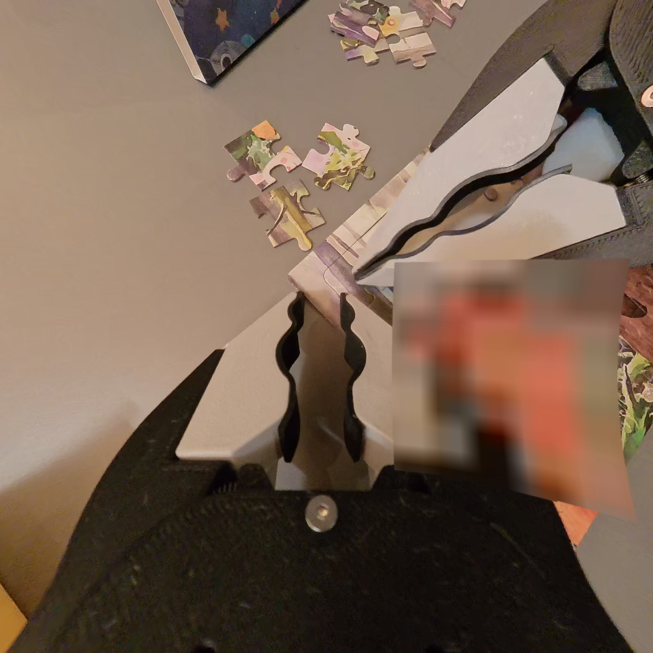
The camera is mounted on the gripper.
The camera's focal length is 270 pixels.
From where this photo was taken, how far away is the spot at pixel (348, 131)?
The spot at pixel (348, 131) sits 171 millimeters from the camera.
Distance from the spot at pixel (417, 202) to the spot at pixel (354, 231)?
The distance of the spot at pixel (354, 231) from the spot at pixel (417, 202) is about 49 millimeters.
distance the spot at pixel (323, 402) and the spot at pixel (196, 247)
The estimated distance from the spot at pixel (196, 247) to the spot at pixel (323, 402) is 109 millimeters.
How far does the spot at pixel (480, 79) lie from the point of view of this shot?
In camera coordinates, the spot at pixel (480, 79) has a depth of 100 millimeters.
